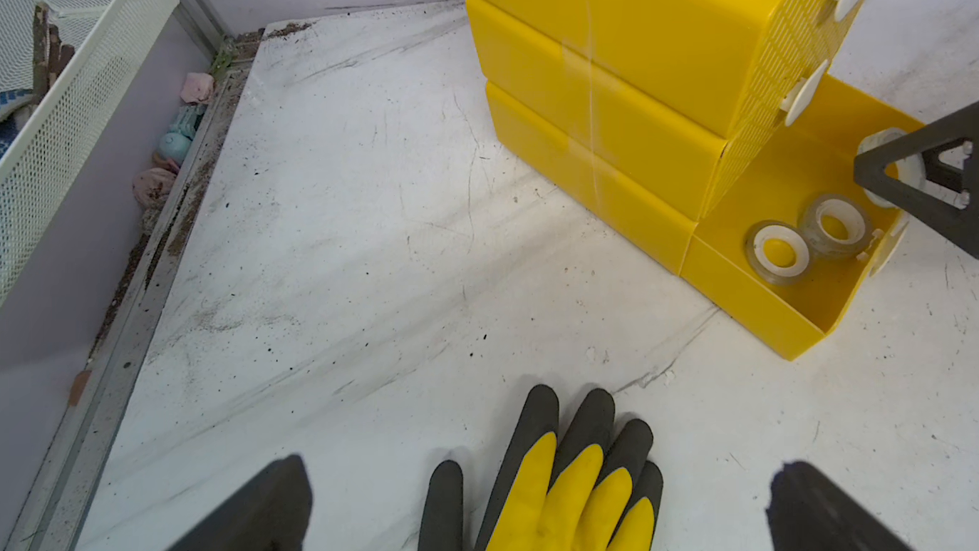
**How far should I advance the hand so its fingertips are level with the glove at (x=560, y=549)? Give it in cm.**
Approx. 9.8 centimeters

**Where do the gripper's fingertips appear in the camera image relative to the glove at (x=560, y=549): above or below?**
Above

